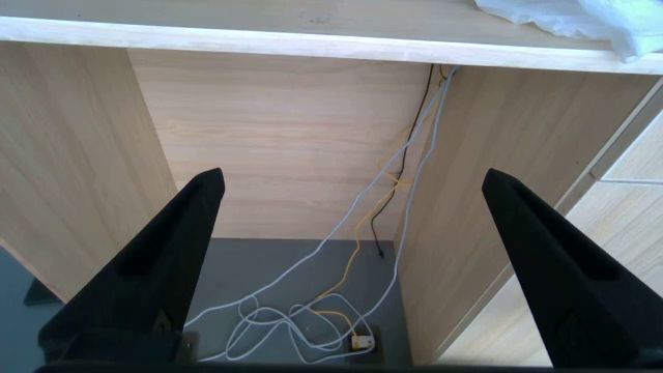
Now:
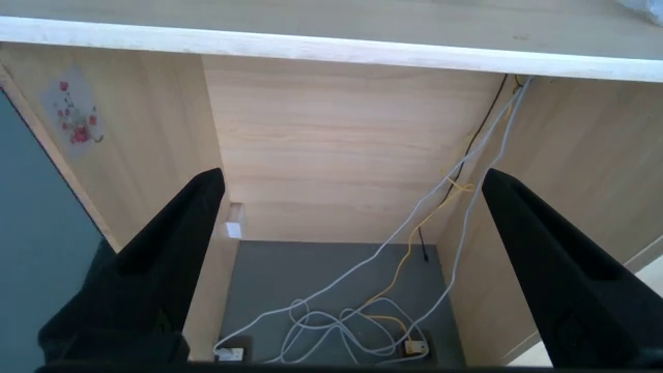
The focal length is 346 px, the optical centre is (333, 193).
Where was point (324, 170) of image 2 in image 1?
[268, 165]
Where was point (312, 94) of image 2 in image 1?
[243, 89]
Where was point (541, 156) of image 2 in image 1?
[462, 148]
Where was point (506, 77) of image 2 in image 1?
[432, 69]
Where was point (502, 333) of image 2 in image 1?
[436, 327]
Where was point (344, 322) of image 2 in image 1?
[292, 318]
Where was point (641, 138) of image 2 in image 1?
[528, 126]
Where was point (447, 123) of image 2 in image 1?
[383, 117]
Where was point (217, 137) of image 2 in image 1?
[155, 132]
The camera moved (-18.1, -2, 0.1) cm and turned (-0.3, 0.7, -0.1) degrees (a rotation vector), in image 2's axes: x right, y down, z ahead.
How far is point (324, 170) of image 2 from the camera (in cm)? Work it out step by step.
Same point in image 1: (268, 165)
Lens distortion: small
Without the rotation = (268, 165) rotated by (0.3, -0.7, 0.1) degrees = (264, 163)
Shift in x = 264 - 324 = -60 px
Pixels from centre = 264 - 333 = -69 px
Depth = (focal length × move right - pixels from centre × move ahead) / shift = (346 × (-18.1) - (-69) × 0.1) / (-60) = (-6262.6 - (-6.9)) / (-60) = -6255.7 / (-60) = 104.3 cm
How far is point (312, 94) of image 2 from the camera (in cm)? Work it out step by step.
Same point in image 1: (243, 89)
Lens distortion: small
Without the rotation = (243, 89) rotated by (0.3, -0.7, 0.1) degrees = (239, 87)
Shift in x = 239 - 312 = -73 px
Pixels from centre = 239 - 333 = -94 px
Depth = (focal length × move right - pixels from centre × move ahead) / shift = (346 × (-18.1) - (-94) × 0.1) / (-73) = (-6262.6 - (-9.4)) / (-73) = -6253.2 / (-73) = 85.7 cm
